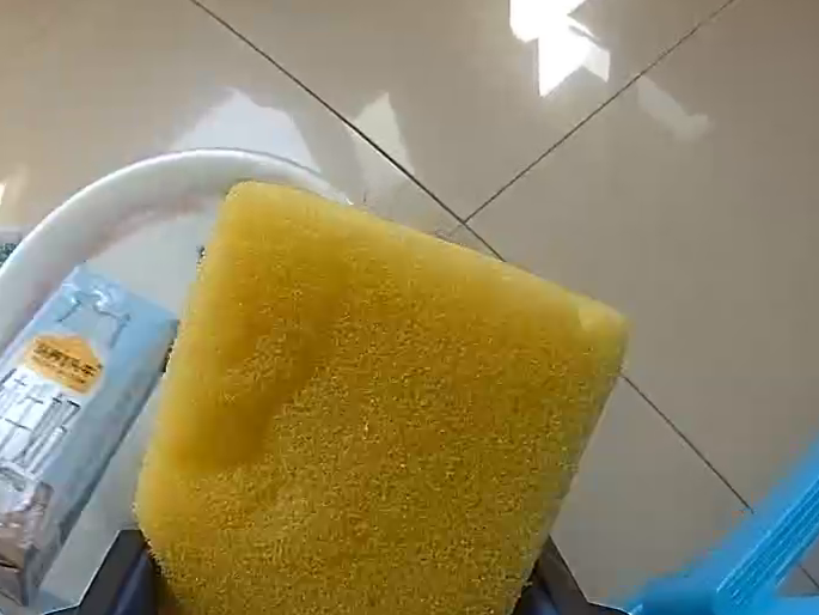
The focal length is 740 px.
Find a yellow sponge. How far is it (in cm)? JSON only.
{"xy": [378, 460], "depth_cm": 9.7}
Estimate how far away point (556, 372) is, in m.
0.092
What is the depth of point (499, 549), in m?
0.096
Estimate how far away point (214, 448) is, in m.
0.104
